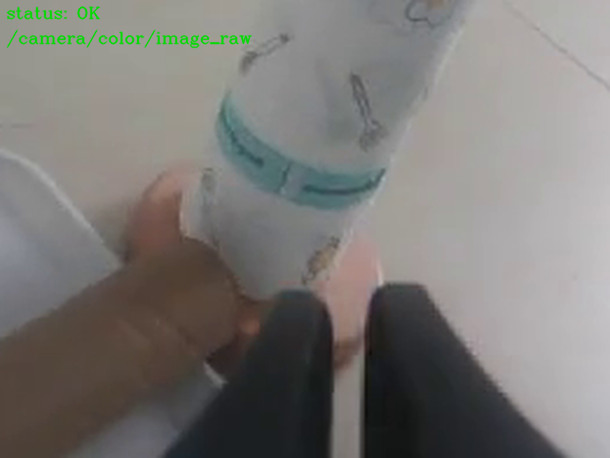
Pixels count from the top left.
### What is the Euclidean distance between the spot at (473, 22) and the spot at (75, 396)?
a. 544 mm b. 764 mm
a

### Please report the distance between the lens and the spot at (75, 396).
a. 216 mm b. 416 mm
b

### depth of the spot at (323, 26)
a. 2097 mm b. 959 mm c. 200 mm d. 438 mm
d

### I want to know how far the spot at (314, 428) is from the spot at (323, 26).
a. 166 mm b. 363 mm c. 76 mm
b

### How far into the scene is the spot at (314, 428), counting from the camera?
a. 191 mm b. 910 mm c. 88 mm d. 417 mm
c

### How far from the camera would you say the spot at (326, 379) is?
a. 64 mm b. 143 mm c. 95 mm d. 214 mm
c

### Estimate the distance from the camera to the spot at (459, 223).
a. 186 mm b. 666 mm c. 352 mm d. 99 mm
b

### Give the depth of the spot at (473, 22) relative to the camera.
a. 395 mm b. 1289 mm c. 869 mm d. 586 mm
c

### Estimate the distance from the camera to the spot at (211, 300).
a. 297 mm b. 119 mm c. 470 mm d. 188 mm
c

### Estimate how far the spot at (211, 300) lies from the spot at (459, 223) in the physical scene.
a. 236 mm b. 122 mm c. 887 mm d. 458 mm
a

